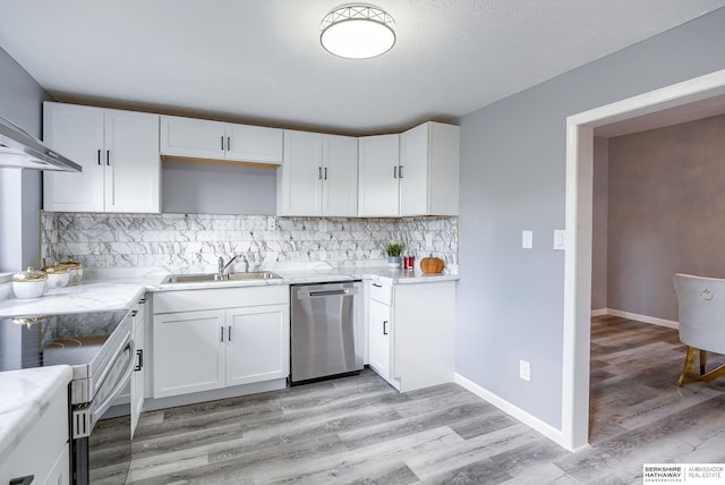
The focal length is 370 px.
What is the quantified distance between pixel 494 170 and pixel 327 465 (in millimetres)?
2276

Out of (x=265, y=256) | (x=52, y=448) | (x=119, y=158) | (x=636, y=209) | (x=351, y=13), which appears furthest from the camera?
(x=636, y=209)

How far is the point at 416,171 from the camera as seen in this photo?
317cm

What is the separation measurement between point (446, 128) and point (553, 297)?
63.2 inches

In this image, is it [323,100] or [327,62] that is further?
[323,100]

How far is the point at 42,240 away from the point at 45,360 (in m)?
1.88

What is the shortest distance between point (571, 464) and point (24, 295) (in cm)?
314

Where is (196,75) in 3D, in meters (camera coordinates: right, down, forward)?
(-1.05, -1.05, 2.32)

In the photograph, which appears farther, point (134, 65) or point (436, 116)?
point (436, 116)

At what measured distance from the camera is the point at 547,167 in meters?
2.37

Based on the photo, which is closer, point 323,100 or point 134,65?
point 134,65

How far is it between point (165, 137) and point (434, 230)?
2.42 metres

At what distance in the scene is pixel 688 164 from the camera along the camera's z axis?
179 inches

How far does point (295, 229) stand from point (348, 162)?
2.72 feet

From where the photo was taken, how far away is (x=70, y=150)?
8.54 feet

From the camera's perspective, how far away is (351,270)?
3.61 metres

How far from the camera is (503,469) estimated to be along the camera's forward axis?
2.03 m

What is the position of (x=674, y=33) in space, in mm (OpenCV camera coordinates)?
(1485, -994, 1754)

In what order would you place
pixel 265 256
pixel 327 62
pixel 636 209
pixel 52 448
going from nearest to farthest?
1. pixel 52 448
2. pixel 327 62
3. pixel 265 256
4. pixel 636 209

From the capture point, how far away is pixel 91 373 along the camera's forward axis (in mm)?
1116

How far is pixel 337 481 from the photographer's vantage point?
192cm

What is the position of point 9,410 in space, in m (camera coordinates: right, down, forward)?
(-0.76, 0.36, 0.80)

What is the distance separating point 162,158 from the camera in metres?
3.02
